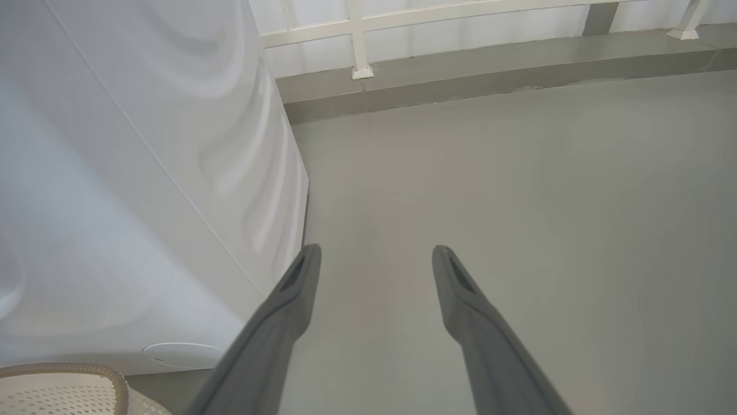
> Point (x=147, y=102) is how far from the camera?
Around 19.9 cm
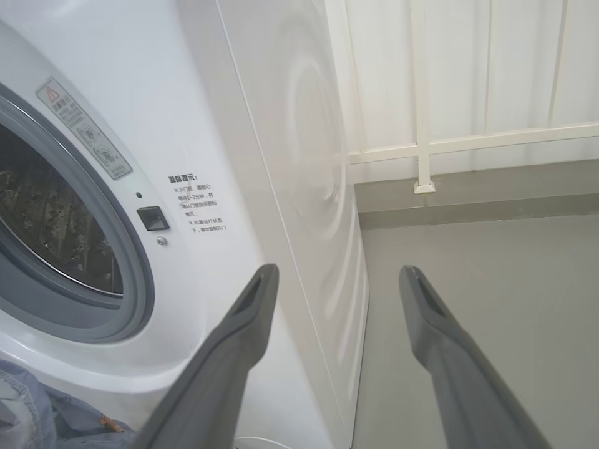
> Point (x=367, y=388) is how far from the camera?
Around 55.6 cm
